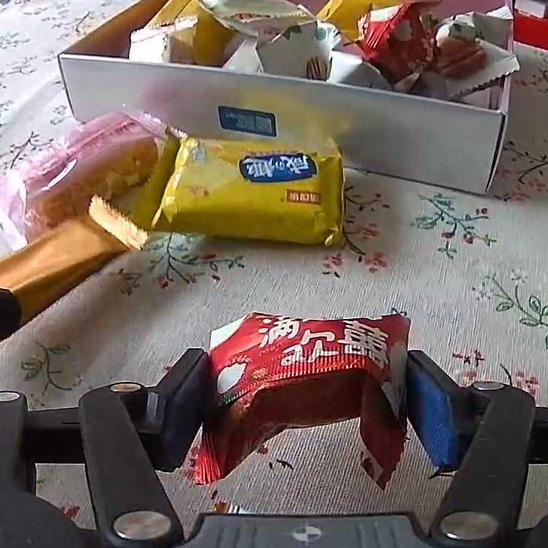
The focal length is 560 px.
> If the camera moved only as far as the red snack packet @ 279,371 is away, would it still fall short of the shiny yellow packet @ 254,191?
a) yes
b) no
a
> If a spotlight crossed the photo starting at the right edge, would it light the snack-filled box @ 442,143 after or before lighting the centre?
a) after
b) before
b
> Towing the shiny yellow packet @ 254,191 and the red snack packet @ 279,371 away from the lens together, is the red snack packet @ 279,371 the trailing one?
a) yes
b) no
a
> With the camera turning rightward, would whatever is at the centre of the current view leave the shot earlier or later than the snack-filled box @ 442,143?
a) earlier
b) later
a
